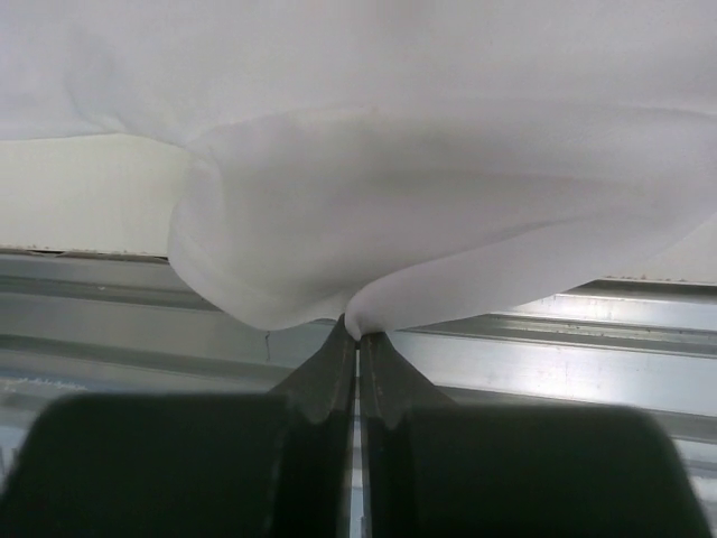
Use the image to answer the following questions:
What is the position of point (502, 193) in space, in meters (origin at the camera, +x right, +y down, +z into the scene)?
(0.048, -0.027, 0.145)

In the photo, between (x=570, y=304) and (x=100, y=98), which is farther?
(x=100, y=98)

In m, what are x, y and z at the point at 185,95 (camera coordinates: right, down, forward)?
(-0.068, -0.070, 0.169)

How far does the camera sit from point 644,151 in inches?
5.20

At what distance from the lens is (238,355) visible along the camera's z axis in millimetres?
184

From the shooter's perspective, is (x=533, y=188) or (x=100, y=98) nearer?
(x=533, y=188)

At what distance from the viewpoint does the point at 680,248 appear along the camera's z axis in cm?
13.8

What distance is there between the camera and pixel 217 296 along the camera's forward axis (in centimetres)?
17.2

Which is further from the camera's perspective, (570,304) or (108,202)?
(108,202)

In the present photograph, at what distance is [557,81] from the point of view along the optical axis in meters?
0.138

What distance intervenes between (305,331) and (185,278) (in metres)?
0.052

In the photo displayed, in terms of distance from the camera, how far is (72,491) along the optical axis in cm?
3.0

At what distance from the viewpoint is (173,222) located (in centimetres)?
17.1

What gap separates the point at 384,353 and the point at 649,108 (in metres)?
0.111

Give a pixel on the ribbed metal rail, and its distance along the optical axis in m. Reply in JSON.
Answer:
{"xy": [560, 325], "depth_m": 0.149}

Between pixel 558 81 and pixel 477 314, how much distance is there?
8.0 cm

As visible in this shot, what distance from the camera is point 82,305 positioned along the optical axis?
200 mm

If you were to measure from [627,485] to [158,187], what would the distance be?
18.9cm
